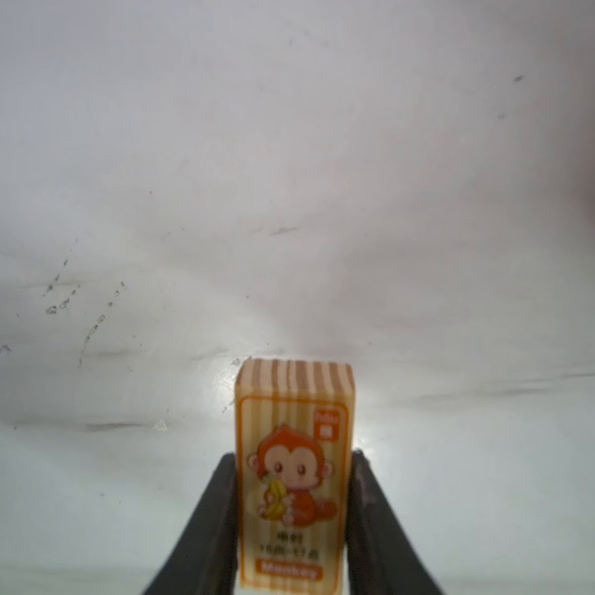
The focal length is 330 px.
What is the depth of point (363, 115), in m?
0.135
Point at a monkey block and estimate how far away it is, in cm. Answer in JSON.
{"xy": [294, 406], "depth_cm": 7.9}
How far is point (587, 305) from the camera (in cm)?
13.8
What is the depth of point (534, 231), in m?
0.136
